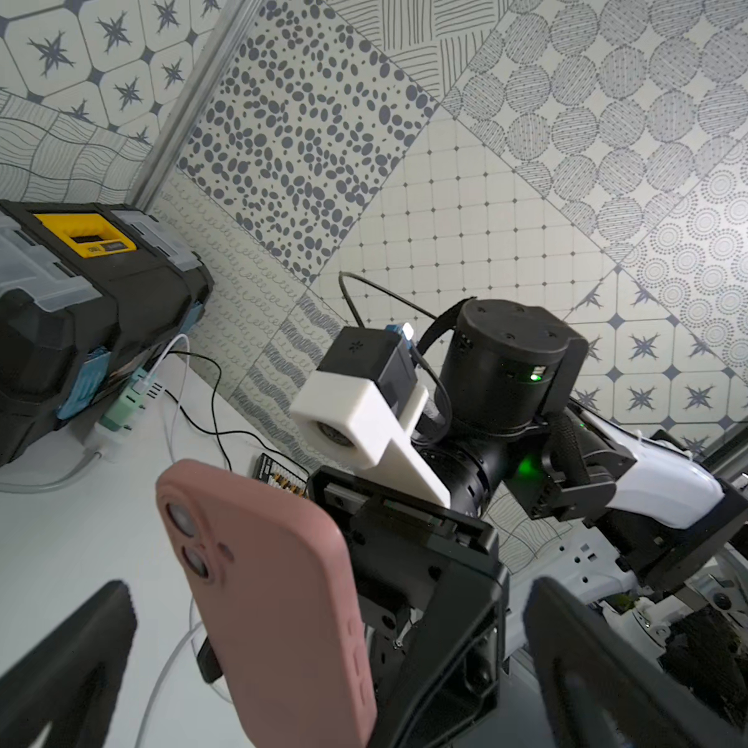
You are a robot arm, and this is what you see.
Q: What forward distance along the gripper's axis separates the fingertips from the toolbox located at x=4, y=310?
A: 28.0 cm
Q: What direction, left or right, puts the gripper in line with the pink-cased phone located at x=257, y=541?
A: left
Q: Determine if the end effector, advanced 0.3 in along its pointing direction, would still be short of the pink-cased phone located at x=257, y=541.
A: yes
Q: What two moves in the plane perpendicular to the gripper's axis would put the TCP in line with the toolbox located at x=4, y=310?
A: left 28.1 cm / down 3.6 cm
